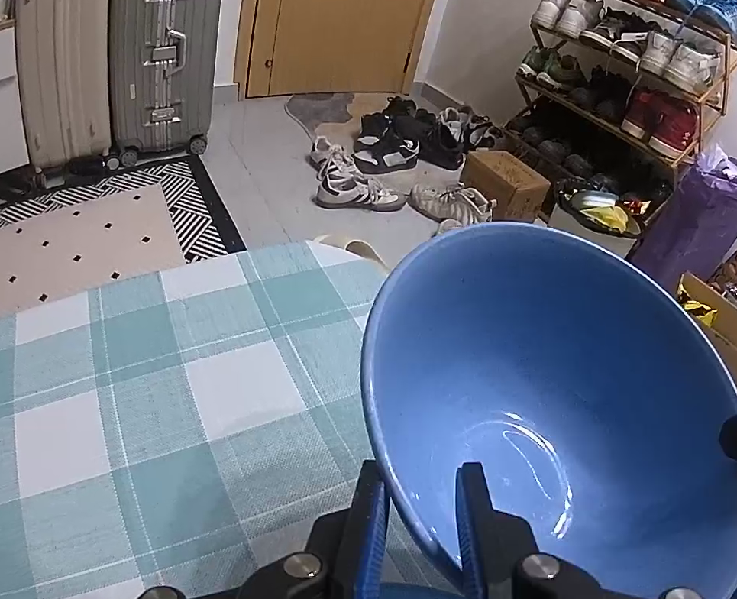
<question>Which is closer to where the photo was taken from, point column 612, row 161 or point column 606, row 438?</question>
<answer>Should be point column 606, row 438.</answer>
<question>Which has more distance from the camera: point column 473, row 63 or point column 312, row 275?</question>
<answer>My answer is point column 473, row 63.</answer>
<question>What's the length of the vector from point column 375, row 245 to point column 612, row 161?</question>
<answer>It's about 0.99 m.</answer>
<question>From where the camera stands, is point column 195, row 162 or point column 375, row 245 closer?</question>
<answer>That would be point column 375, row 245.</answer>
